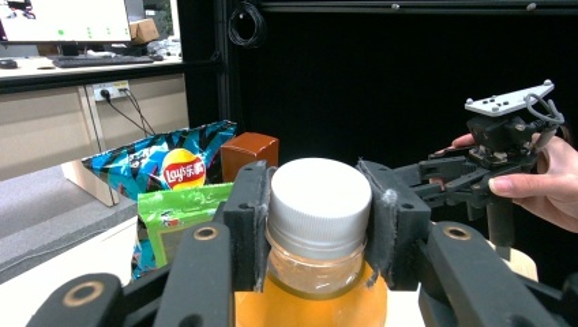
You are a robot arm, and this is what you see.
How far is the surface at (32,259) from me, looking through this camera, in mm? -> ~1275 mm
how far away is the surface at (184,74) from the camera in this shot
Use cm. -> ~134.6 cm
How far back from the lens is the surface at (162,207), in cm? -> ~30.6 cm
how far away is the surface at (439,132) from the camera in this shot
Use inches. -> ~42.4 in
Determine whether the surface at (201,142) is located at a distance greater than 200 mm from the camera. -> yes
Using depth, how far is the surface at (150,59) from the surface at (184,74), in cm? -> ~42.0 cm
